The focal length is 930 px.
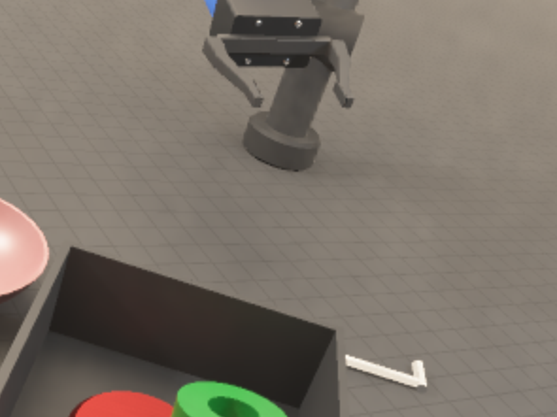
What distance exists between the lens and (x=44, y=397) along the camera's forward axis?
577mm

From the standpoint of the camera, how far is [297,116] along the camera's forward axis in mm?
1033

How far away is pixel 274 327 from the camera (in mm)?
632

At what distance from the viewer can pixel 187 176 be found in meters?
0.95

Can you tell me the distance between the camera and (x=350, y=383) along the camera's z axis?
0.72 m

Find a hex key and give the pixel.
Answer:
[389,374]

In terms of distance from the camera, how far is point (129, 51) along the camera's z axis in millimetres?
1221

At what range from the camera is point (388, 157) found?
119.4 centimetres
